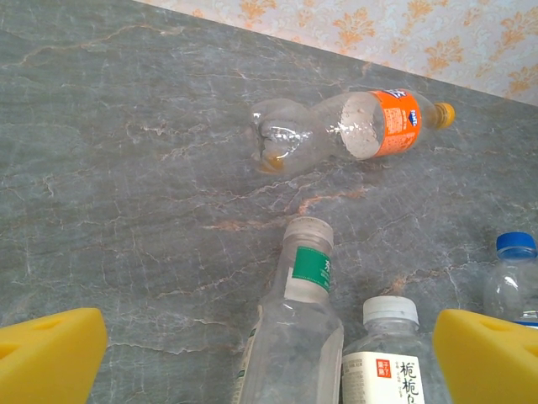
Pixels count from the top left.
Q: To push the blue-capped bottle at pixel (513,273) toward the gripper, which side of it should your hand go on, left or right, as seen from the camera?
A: right
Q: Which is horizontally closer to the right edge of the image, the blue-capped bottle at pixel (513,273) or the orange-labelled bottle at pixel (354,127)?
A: the blue-capped bottle
